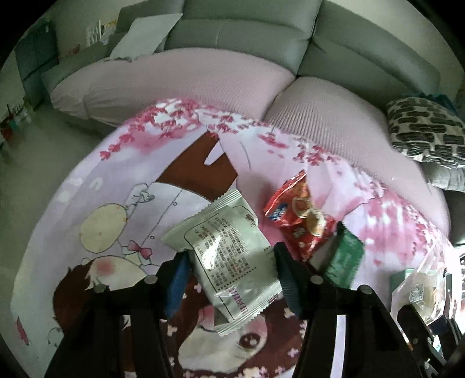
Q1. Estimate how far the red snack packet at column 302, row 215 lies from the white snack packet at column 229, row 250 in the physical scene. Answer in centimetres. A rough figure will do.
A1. Around 10 centimetres.

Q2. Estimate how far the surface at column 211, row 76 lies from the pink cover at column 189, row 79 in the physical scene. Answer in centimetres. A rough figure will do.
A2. Around 7 centimetres.

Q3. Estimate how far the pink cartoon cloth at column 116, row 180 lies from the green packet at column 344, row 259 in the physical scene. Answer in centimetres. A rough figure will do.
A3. Around 29 centimetres.

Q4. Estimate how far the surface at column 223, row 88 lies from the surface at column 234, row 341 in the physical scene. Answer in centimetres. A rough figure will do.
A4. Around 50 centimetres.

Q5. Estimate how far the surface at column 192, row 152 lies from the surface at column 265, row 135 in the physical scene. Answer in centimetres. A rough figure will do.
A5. Around 13 centimetres.

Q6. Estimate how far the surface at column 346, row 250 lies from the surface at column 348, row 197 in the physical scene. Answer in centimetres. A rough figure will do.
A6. Around 10 centimetres.

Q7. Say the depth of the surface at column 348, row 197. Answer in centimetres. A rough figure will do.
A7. Estimated at 23 centimetres.

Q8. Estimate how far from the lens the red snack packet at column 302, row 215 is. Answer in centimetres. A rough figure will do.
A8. Depth: 17 centimetres.

